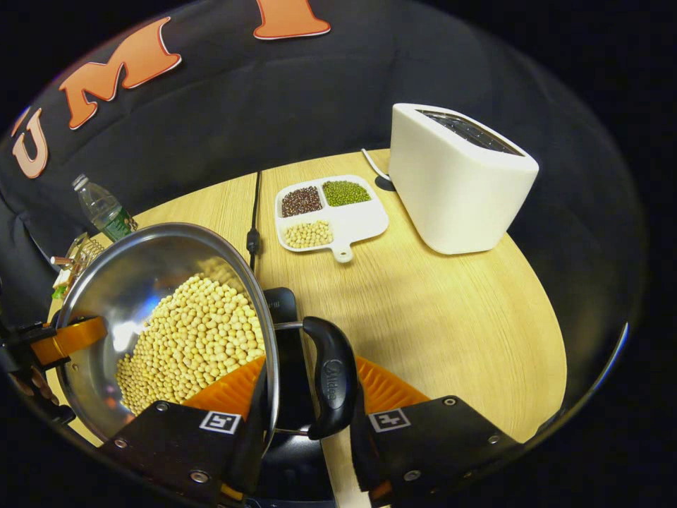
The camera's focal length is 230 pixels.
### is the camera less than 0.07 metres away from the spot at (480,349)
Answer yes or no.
no

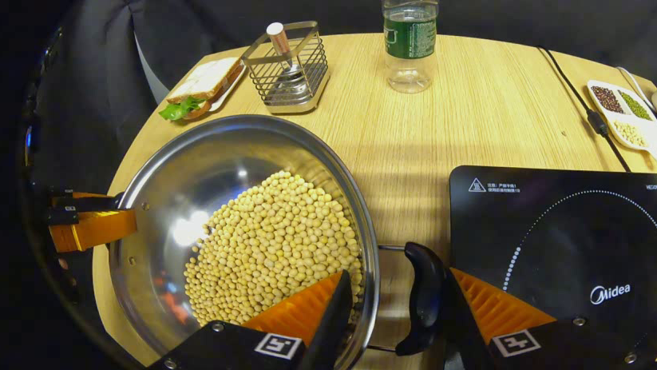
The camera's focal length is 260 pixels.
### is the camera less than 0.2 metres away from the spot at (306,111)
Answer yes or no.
no

